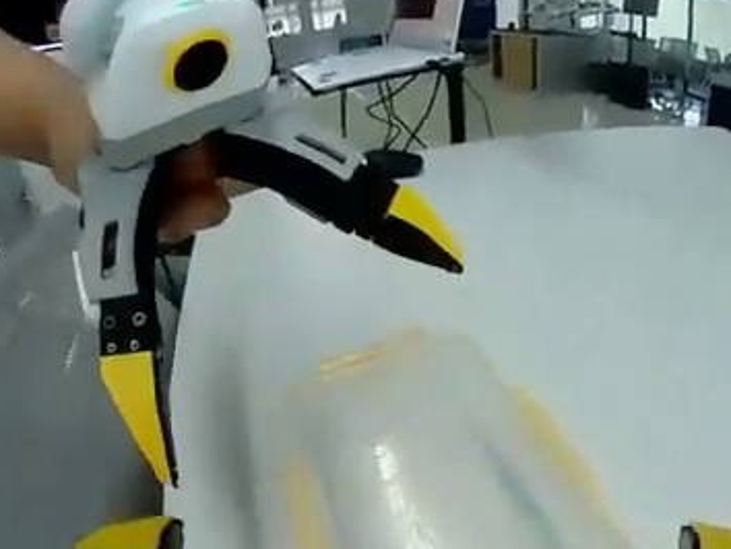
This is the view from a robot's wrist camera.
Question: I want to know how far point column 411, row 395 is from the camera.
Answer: 0.29m.

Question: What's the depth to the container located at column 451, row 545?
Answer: 0.19m.

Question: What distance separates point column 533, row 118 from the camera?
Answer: 3.37m.

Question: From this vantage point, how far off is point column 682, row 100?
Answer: 3.70m.

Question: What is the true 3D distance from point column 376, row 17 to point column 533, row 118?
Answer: 3.06m.

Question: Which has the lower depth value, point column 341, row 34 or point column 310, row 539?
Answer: Point column 310, row 539.

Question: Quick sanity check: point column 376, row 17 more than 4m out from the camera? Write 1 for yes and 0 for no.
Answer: 1

